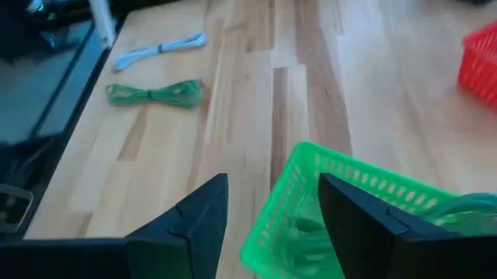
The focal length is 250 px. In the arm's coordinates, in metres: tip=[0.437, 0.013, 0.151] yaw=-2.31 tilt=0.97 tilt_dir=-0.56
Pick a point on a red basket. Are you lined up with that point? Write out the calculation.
Red basket: pixel (478, 64)
Going straight down, the gripper lands at: (303, 242)
Error right in the picture: about 0.182 m
Error up in the picture: about 0.146 m
Picture right, in the arm's axes = (cos(yaw), sin(yaw)) = (cos(-2.31), sin(-2.31)) = (-0.674, -0.739)
Picture up, in the arm's axes = (-sin(yaw), cos(yaw)) = (0.739, -0.674)
Move = error right * picture right + error up * picture up = 0.182 * (-0.674, -0.739) + 0.146 * (0.739, -0.674) = (-0.015, -0.233) m
Goal = tip + move = (0.437, 0.013) + (-0.015, -0.233) = (0.422, -0.220) m
Length of the move = sqrt((-0.015)^2 + (-0.233)^2) = 0.233 m
Lined up (within 0.02 m)? 0.233 >= 0.02, so no
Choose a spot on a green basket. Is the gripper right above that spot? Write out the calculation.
Green basket: pixel (292, 202)
Going straight down, the gripper lands at: (303, 242)
Error right in the picture: about -0.007 m
Error up in the picture: about 0.037 m
Picture right, in the arm's axes = (cos(yaw), sin(yaw)) = (cos(-2.31), sin(-2.31)) = (-0.674, -0.739)
Picture up, in the arm's axes = (-sin(yaw), cos(yaw)) = (0.739, -0.674)
Move = error right * picture right + error up * picture up = -0.007 * (-0.674, -0.739) + 0.037 * (0.739, -0.674) = (0.032, -0.020) m
Goal = tip + move = (0.437, 0.013) + (0.032, -0.020) = (0.469, -0.007) m
Length of the move = sqrt(0.032^2 + (-0.020)^2) = 0.038 m
Lined up (within 0.02 m)? 0.038 >= 0.02, so no
